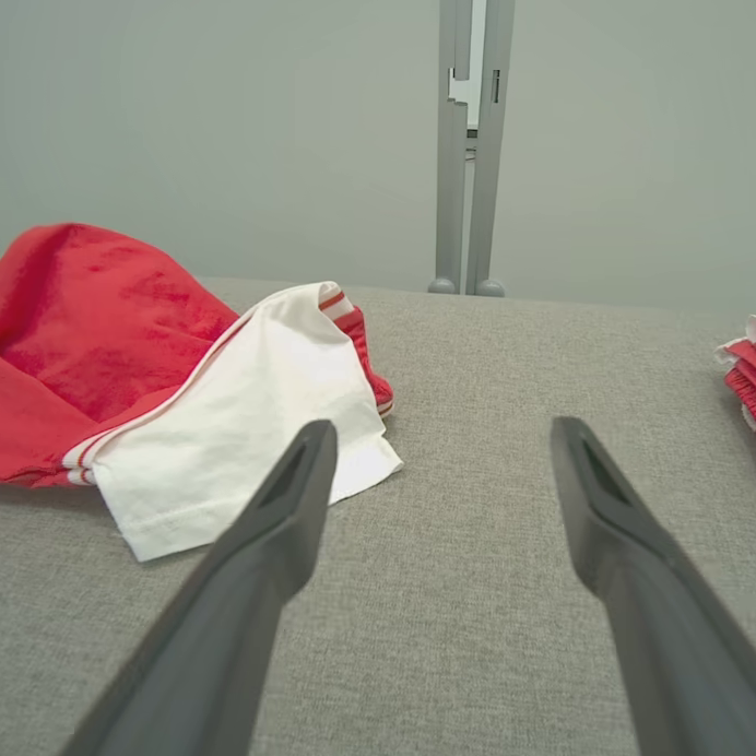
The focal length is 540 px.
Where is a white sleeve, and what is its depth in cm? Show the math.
Location: (238, 437)
Edges: (70, 473), (365, 378)
Apparent size = sqrt((365 - 70)^2 + (473 - 378)^2) = 310 px
Physical size: about 13.5 cm
Depth = focal length * physical size / apparent size = 540 * 13.5 / 310 = 23.5 cm
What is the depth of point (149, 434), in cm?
23.1
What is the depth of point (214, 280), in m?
0.48
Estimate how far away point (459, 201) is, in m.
0.72
